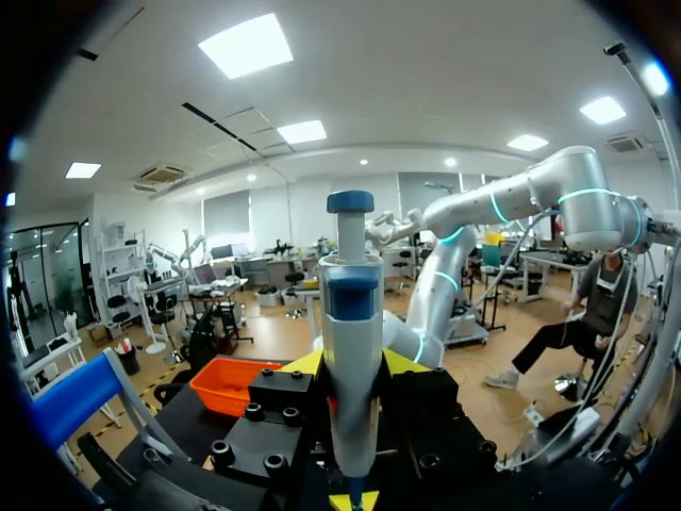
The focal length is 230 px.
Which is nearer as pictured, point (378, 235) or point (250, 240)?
point (378, 235)

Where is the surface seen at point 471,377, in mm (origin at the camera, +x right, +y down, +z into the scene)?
(960, 882, 1461)

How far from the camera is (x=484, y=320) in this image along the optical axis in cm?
217.7

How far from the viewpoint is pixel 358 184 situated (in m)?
4.96

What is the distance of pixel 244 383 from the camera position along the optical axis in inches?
21.06

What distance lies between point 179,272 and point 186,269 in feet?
0.46

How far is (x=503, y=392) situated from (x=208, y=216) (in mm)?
6601

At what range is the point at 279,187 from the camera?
4904 mm

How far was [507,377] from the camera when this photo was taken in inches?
47.96

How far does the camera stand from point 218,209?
4.99 meters

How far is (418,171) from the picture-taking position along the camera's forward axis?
4.91m

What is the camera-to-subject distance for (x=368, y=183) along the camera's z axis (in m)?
4.96

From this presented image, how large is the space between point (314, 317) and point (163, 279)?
8.692ft

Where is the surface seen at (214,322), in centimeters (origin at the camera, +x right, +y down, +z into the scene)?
(-168.9, 68.3, 236.5)

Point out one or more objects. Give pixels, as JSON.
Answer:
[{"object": "stiff white-and-blue plastic pipette", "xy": [351, 320]}]

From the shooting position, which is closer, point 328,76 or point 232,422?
point 232,422

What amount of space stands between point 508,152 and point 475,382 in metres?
4.22

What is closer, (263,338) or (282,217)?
(263,338)
